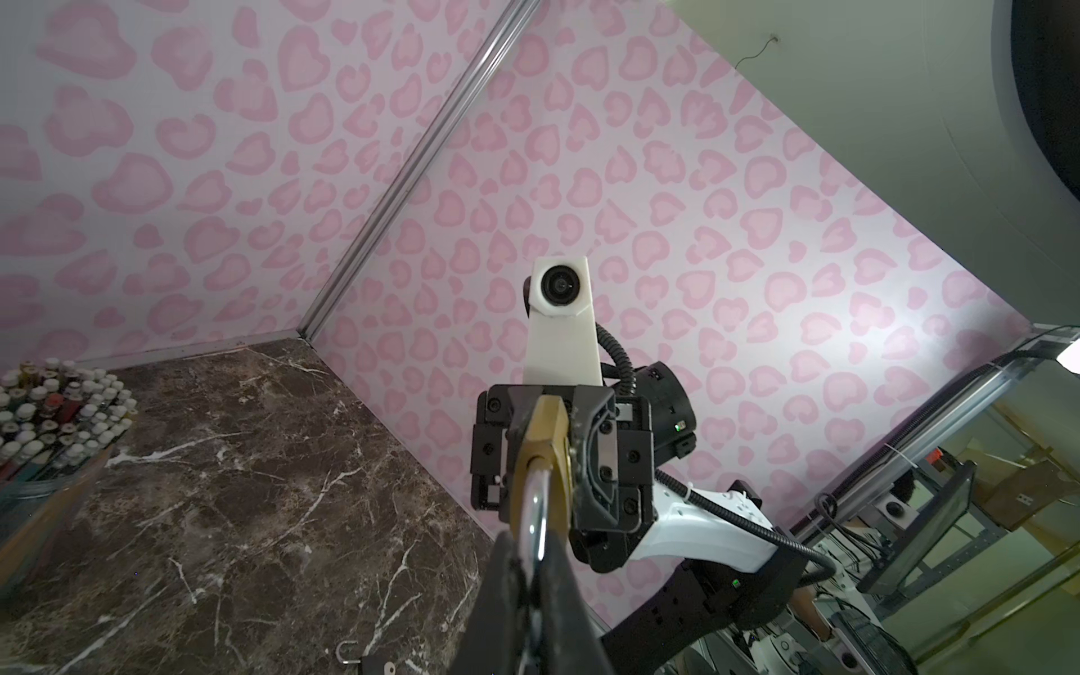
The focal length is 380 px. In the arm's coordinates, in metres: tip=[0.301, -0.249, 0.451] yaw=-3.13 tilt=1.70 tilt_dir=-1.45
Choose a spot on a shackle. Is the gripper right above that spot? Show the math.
Shackle: pixel (534, 514)
Going straight down, the gripper lands at: (522, 555)
Gap right in the picture ≈ -0.005 m (as if seen from straight overhead; perspective puts the point's pixel right of the landing spot)
Gap up in the picture ≈ 0.000 m
Picture right, in the arm's axes = (cos(yaw), sin(yaw)) = (cos(-3.13), sin(-3.13)) = (-1.000, -0.012)
Picture up, in the arm's axes = (-sin(yaw), cos(yaw)) = (0.012, -1.000)
Move = gap right × picture right + gap up × picture up = -0.005 × (-1.000, -0.012) + 0.000 × (0.012, -1.000) = (0.005, 0.000) m
New position = tip + move = (0.301, -0.249) + (0.005, 0.000) = (0.306, -0.249) m
Length of the move = √(0.005² + 0.000²) = 0.005 m
Lined up (within 0.02 m)? 0.005 < 0.02, so yes
